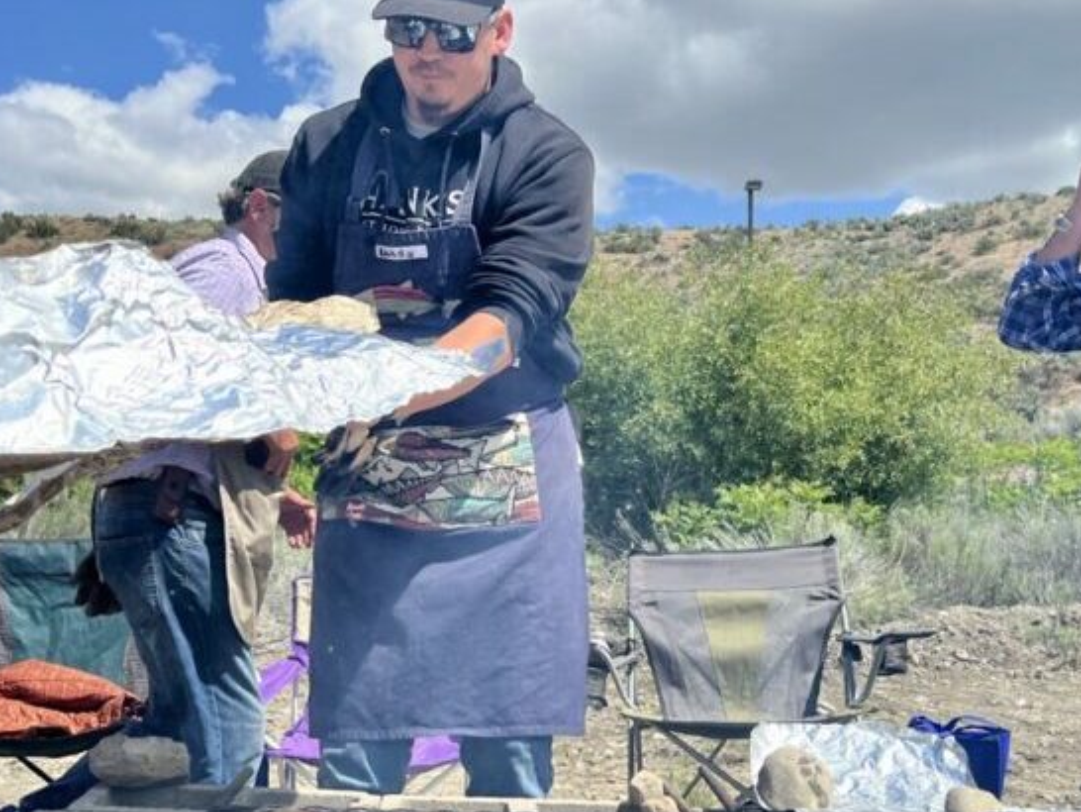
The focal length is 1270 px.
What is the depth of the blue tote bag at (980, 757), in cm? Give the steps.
Edge pixels: (912, 715), (1002, 795)
Physical size ≈ 41.2 cm
Apparent size = √((1002 - 912)² + (795 - 715)²) = 120 px
Distance from the camera = focal length × physical size / apparent size = 1270 × 41.2 / 120 = 436.0 cm
